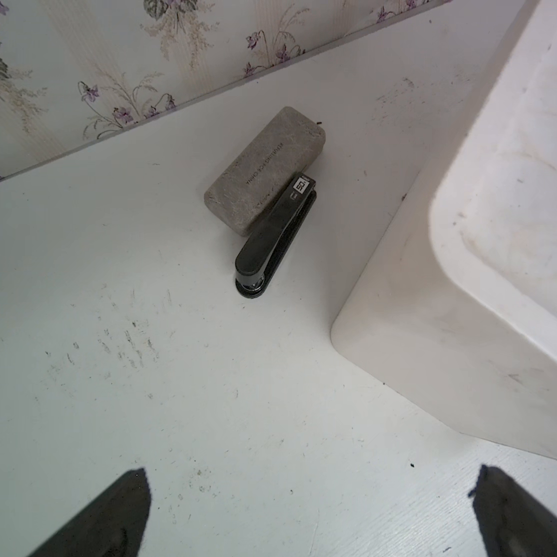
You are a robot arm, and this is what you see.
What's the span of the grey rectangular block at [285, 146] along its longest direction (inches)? The estimate for the length of the grey rectangular block at [285, 146] is 6.4 inches.
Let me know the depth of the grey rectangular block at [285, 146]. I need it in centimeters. The grey rectangular block at [285, 146] sits 41.0 centimeters from the camera.
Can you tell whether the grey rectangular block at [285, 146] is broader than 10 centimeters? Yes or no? No.
